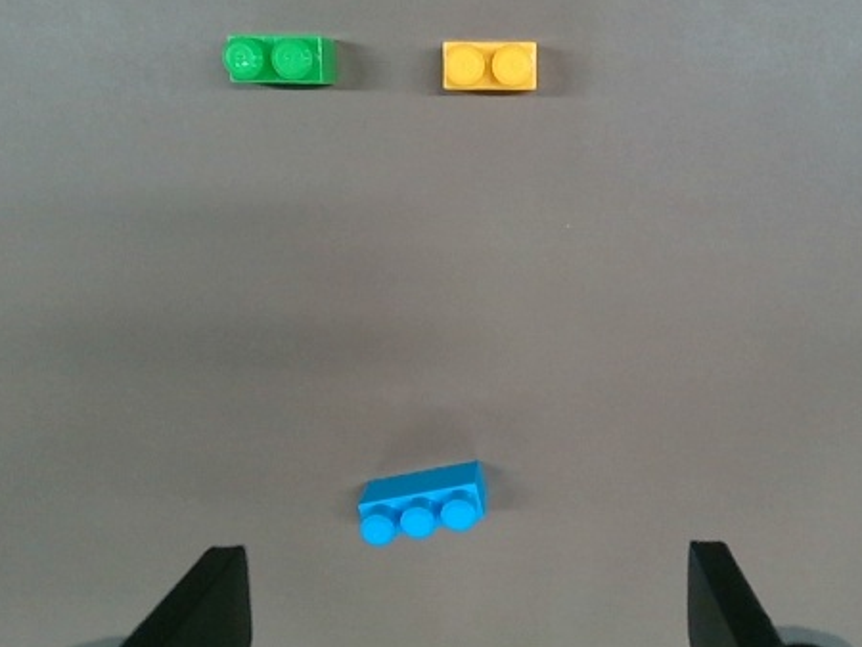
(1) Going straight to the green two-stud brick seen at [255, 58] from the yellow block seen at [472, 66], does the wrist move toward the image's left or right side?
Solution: Left
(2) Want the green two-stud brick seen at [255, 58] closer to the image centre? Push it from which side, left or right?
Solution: Left
